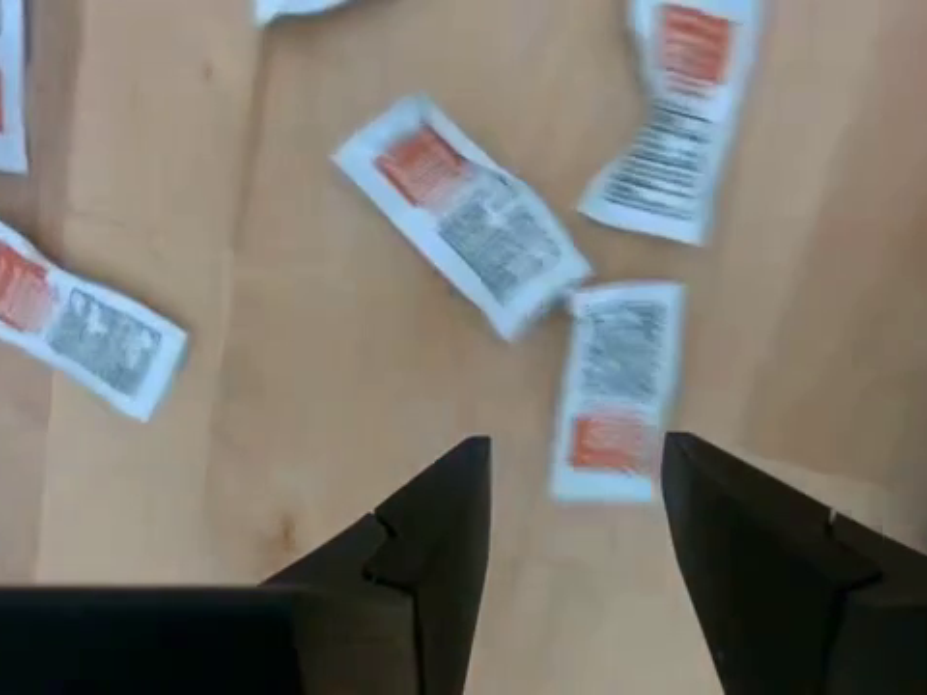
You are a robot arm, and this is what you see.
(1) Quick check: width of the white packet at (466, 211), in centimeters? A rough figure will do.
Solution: Approximately 3 centimeters
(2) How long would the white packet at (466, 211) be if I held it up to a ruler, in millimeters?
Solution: Approximately 62 millimeters
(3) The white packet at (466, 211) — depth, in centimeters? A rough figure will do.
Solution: Approximately 15 centimeters
